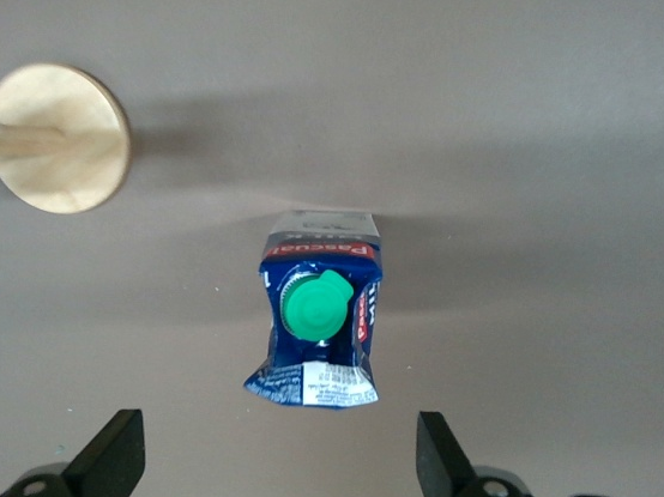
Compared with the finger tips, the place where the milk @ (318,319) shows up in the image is higher.
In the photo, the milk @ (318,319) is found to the right of the gripper.
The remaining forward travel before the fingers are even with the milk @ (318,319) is 0.06 m.
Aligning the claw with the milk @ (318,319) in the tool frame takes 0.01 m right and 0.03 m up.
